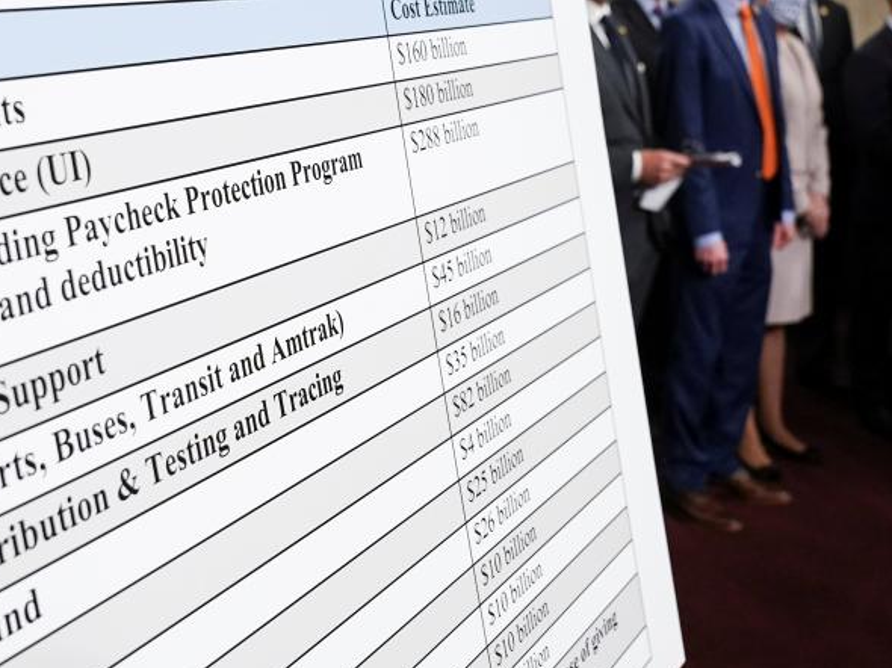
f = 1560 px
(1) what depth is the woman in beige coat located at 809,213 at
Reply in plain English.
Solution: It's 4.99 meters away.
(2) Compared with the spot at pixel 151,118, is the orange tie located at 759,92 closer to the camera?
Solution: No.
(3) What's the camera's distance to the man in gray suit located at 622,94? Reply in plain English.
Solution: I'd say 4.36 meters.
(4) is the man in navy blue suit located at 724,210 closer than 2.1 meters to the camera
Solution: No.
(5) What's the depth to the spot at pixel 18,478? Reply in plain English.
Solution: The camera is 1.50 meters from the spot at pixel 18,478.
